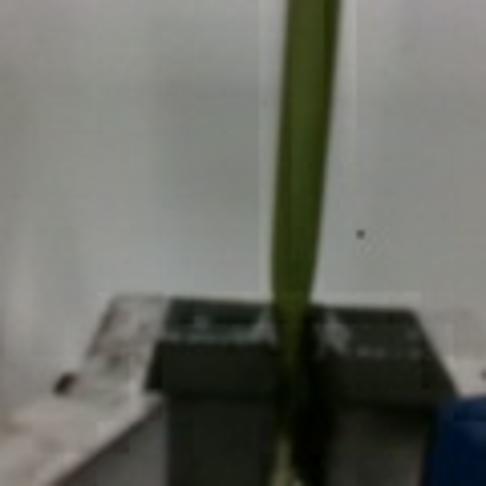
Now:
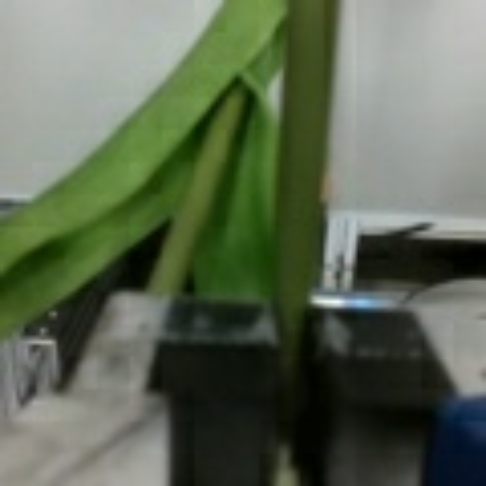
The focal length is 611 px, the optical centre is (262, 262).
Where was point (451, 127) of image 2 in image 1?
out of view
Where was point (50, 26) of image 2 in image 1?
out of view
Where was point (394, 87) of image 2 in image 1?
out of view
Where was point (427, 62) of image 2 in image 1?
out of view
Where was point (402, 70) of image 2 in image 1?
out of view
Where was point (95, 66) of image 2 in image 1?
out of view
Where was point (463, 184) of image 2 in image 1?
out of view
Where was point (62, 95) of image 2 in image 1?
out of view
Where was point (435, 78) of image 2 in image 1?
out of view
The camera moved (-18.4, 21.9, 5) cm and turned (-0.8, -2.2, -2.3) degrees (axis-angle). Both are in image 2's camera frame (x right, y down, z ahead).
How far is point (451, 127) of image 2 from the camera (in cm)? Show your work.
In image 1: out of view, so can't triangulate
Depth ≈ 30.9 cm
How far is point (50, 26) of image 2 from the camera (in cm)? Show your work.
In image 1: out of view, so can't triangulate
Depth ≈ 29.7 cm
